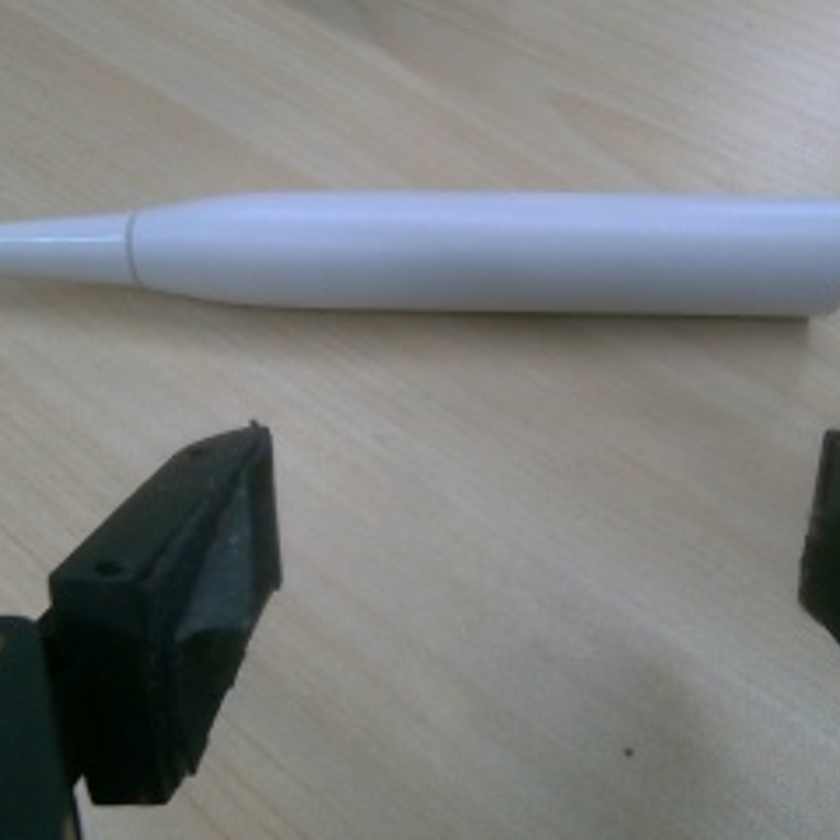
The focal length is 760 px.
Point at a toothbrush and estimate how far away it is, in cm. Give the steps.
Location: (432, 253)
Edges: (294, 305), (296, 193)
Size in the image = √((296 − 294)² + (305 − 193)²) = 112 px
Actual size ≈ 2.4 cm
Distance = focal length × actual size ÷ size in the image = 760 × 2.4 ÷ 112 = 16.3 cm
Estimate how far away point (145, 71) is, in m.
0.212
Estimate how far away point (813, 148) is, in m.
0.203
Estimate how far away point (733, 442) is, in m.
0.158
